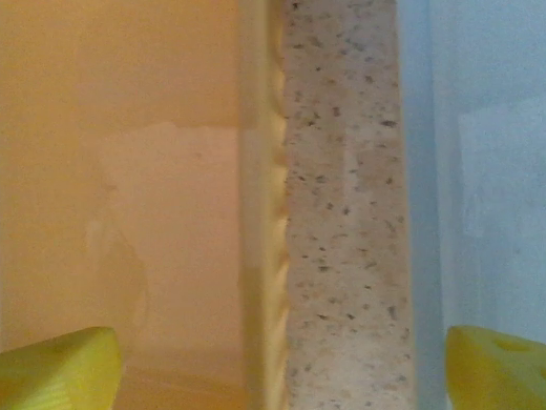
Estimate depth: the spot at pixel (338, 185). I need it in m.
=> 0.141m.
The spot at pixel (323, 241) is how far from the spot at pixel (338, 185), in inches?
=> 0.8in.
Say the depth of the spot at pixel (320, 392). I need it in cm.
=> 14.9cm.
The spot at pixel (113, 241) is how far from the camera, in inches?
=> 6.5in.
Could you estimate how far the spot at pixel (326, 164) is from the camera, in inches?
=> 5.6in.
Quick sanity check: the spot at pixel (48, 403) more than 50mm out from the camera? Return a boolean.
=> True
